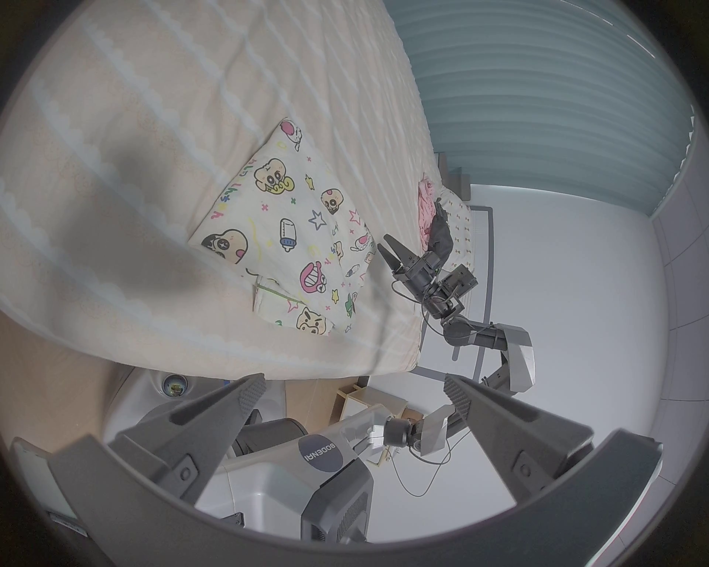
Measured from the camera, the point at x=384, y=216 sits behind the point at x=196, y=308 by fourteen inches.
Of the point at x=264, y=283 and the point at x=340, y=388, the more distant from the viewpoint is the point at x=340, y=388.
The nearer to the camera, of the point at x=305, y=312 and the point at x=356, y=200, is the point at x=305, y=312.
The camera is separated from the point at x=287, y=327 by eleven inches.
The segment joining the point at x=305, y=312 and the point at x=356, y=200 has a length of ten inches.
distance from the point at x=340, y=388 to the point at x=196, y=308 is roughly fifty-five inches
